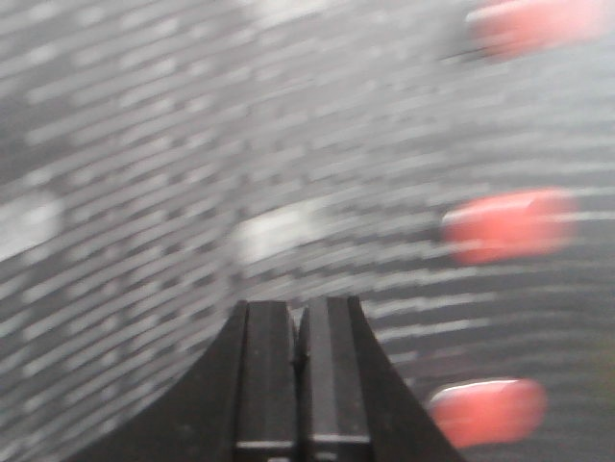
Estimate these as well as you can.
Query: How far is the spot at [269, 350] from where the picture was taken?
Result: about 3.5 in
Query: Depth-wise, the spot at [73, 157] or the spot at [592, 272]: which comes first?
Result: the spot at [73, 157]
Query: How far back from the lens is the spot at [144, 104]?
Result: about 9.0 in
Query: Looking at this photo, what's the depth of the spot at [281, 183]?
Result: about 9.6 in
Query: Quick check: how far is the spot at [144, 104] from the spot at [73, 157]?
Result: about 1.7 in
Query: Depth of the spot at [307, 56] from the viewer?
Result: about 9.2 in
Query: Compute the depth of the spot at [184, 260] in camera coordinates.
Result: about 9.8 in
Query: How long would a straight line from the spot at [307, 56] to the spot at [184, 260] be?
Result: about 4.8 in
